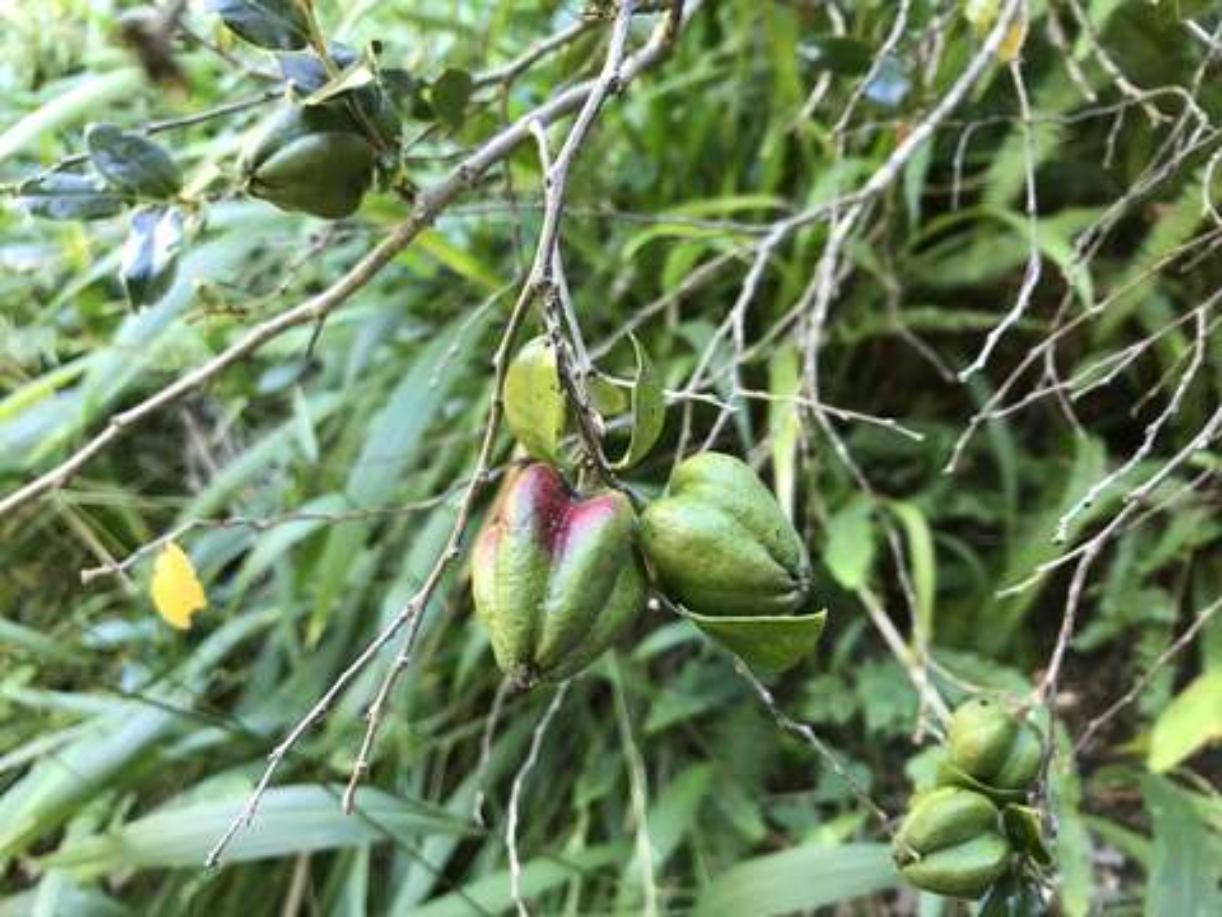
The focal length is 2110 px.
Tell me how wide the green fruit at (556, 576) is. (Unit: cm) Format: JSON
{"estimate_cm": 2.6}

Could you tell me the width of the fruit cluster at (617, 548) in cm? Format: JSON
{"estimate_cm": 5.1}

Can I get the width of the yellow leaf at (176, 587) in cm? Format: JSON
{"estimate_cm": 1.0}

